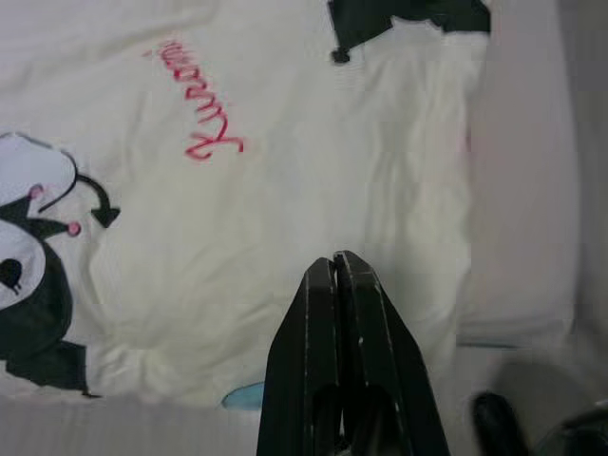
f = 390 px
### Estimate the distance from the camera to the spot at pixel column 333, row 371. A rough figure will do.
3in.

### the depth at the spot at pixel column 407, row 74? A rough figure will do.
14in.

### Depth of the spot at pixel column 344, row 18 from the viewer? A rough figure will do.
15in.

